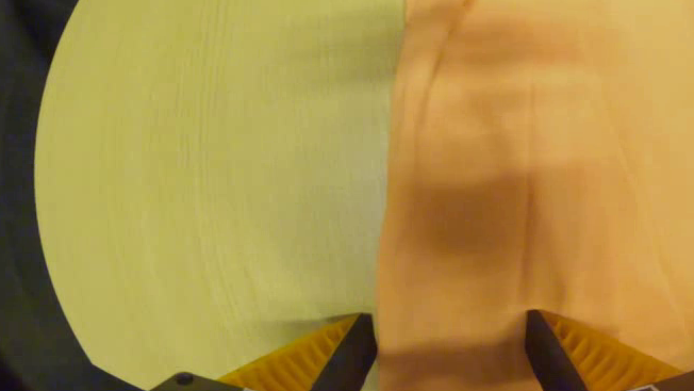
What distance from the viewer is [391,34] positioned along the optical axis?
5.75 inches

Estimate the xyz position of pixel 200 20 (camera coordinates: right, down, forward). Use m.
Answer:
(-0.111, -0.126, 0.191)

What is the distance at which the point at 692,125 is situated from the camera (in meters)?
0.096

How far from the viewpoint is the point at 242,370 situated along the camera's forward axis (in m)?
0.101

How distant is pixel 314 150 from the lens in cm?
15.4

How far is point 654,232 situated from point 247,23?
0.826ft

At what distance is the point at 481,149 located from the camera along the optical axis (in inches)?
5.09

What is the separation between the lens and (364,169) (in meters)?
0.146

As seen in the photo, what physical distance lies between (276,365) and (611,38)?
21.5 centimetres

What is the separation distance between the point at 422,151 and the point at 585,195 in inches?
2.92

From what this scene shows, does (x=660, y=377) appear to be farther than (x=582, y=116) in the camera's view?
No

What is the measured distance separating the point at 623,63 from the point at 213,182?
0.709ft

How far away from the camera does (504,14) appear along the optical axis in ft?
0.409

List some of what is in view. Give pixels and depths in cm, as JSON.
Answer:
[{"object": "table", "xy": [214, 117], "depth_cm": 17.4}]

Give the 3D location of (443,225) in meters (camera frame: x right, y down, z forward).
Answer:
(0.039, 0.014, 0.134)

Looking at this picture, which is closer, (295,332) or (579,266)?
(579,266)

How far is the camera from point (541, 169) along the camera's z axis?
0.123 m

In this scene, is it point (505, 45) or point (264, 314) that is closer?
point (505, 45)
